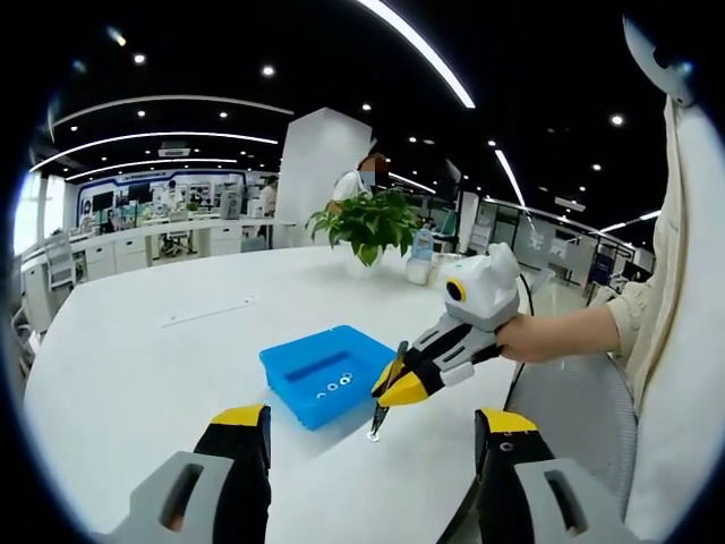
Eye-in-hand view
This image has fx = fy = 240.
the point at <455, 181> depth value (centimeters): 194
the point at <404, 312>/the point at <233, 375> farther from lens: point at <404, 312>
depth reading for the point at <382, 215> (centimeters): 75
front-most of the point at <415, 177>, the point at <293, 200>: point at <293, 200>
